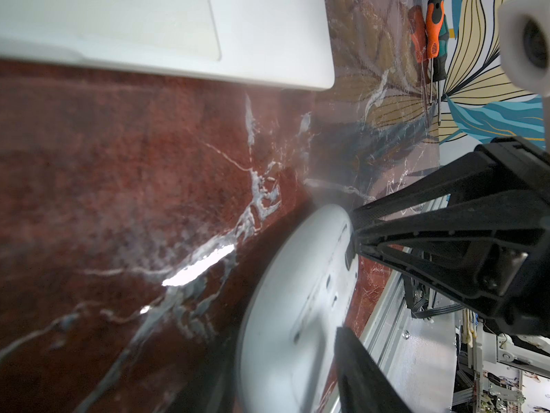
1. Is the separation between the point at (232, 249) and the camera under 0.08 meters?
No
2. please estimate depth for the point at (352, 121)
Estimated at 18.3 centimeters.
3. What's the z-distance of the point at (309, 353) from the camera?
It's about 9.2 centimeters away.
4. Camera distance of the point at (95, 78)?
6.6 centimeters, roughly.
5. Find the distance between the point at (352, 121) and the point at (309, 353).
Estimated: 15.8 centimeters.
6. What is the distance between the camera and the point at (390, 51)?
It's 25.1 centimeters away.
